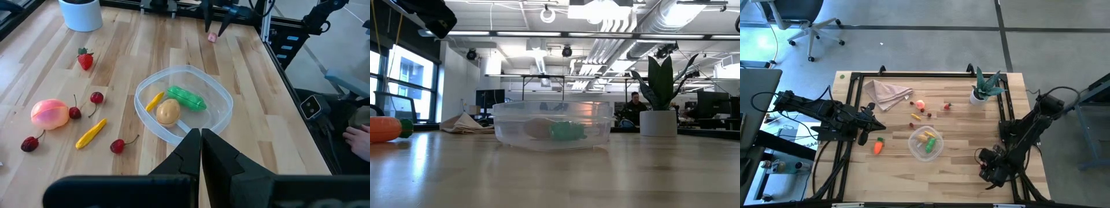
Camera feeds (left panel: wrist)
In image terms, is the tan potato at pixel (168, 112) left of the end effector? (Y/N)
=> Y
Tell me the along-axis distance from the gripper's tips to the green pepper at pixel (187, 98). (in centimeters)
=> About 27 centimeters
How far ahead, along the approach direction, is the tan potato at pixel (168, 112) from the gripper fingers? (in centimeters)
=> About 23 centimeters
